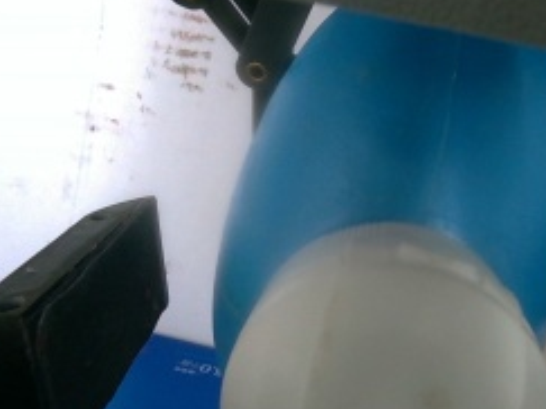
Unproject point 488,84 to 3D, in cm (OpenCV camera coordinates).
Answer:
(3.5, -1.9, 7.4)

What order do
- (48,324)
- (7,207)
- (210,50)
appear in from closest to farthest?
(48,324)
(210,50)
(7,207)

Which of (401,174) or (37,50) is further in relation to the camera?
(37,50)

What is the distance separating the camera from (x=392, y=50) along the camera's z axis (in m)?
0.077

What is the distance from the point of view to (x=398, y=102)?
76 millimetres

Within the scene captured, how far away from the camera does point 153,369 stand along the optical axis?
350 millimetres

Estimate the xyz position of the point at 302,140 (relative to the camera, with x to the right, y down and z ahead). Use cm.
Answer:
(0.5, -1.1, 8.1)

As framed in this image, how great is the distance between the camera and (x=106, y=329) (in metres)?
0.085

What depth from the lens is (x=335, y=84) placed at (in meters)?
0.081

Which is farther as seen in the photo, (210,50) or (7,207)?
(7,207)

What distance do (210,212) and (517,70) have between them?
0.302 m

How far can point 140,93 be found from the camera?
0.350 m

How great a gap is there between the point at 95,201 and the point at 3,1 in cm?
14.8

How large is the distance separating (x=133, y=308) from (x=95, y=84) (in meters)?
0.295

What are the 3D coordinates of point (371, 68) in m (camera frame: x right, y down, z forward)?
(0.016, -0.022, 0.078)

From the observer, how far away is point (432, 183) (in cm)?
7.3

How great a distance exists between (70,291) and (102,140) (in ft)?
1.009

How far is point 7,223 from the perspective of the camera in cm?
38.9

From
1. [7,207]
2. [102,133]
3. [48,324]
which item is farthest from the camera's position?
[7,207]

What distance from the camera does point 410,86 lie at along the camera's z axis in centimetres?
7.5

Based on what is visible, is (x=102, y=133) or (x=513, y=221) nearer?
(x=513, y=221)

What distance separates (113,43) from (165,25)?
0.126 feet

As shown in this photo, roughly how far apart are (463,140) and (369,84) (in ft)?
0.058
